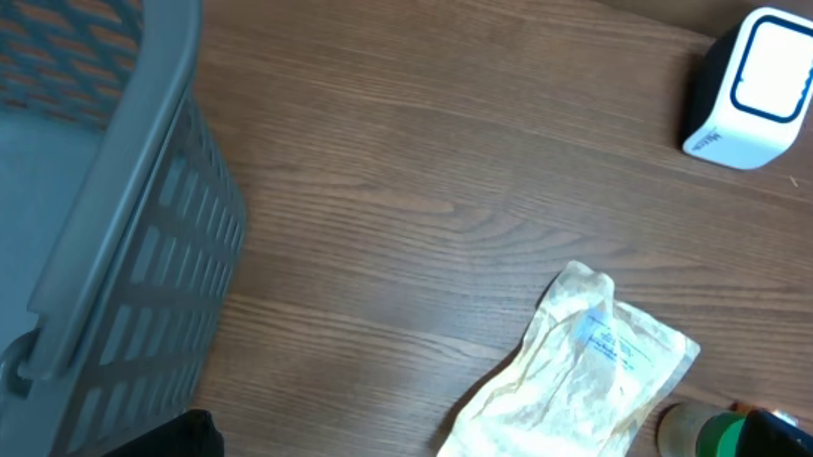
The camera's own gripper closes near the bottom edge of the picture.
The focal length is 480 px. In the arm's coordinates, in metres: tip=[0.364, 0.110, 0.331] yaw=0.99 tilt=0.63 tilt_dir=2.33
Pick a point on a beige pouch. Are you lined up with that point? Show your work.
Beige pouch: at (574, 393)
Spot straight below the gripper: (390, 366)
Error right in the picture ≈ 0.159 m
Error up in the picture ≈ -0.022 m
Picture right, in the arm's axes = (cos(yaw), sin(yaw)) = (cos(0.99), sin(0.99)) = (0.549, 0.836)
Picture up, in the arm's axes = (-sin(yaw), cos(yaw)) = (-0.836, 0.549)
Move = error right × picture right + error up × picture up = 0.159 × (0.549, 0.836) + (-0.022) × (-0.836, 0.549) = (0.106, 0.121) m
Target = tip + move = (0.364, 0.110) + (0.106, 0.121) = (0.470, 0.231) m
Distance to move = √(0.106² + 0.121²) = 0.161 m
Lined up (within 0.02 m)? 0.161 ≥ 0.02, so no
